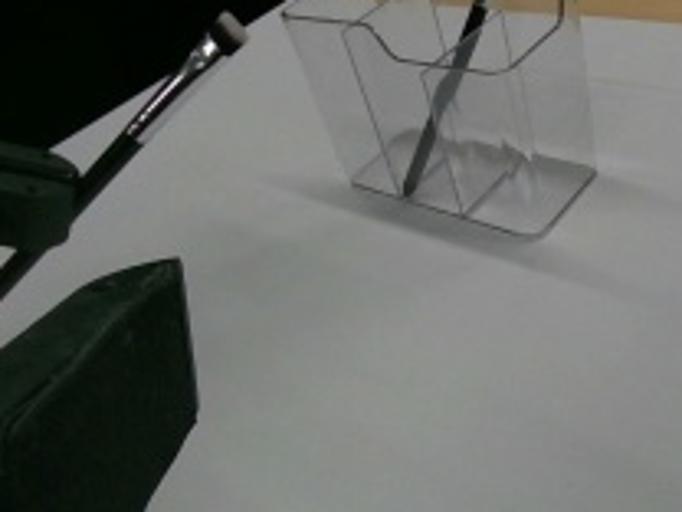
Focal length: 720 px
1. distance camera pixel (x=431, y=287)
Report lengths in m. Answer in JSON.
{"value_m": 0.31}
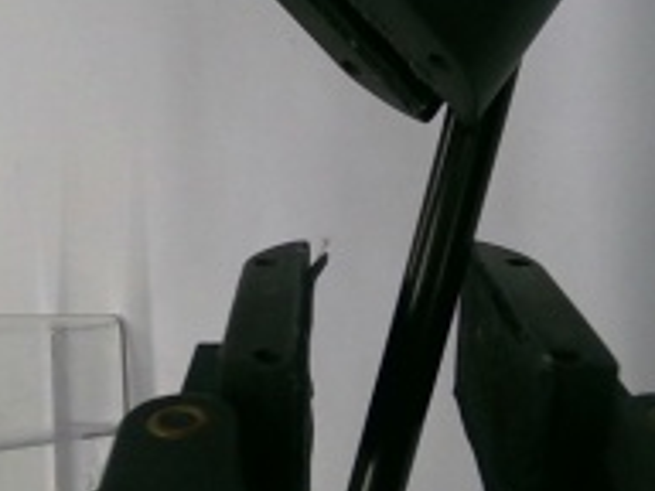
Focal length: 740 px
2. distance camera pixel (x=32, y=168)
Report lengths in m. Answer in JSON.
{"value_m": 0.34}
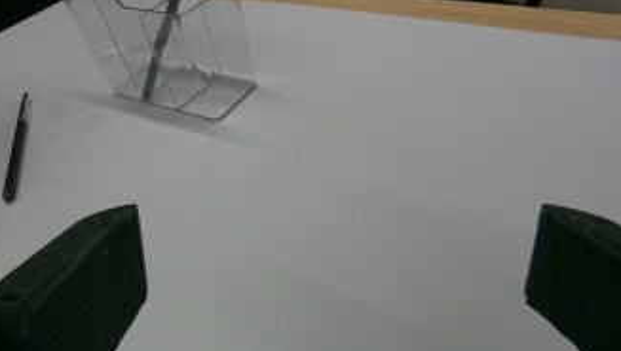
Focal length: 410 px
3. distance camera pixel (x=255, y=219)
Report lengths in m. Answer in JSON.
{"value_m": 0.25}
